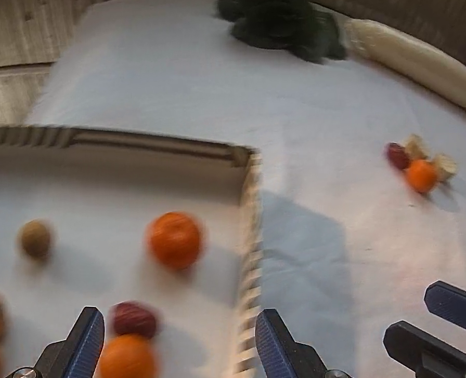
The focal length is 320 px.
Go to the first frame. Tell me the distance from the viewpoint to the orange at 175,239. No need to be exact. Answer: 7 inches.
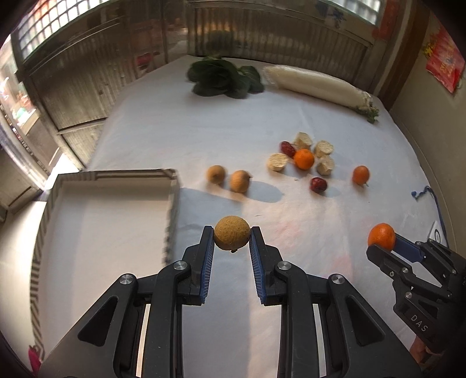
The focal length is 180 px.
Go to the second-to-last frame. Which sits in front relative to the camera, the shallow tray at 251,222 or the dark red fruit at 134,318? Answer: The dark red fruit.
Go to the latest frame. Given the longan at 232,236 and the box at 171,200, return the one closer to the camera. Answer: The longan.
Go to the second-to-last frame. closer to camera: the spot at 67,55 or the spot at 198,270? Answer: The spot at 198,270.
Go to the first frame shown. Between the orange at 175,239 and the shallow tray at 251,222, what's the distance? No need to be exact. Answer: 2 inches.
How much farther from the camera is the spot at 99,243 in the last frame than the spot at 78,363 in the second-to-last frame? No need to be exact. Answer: 4 inches.
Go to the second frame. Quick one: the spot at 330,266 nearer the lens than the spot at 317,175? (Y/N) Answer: Y.
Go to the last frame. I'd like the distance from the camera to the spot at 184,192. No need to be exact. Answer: 9 inches.
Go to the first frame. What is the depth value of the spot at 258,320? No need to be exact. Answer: 4 inches.
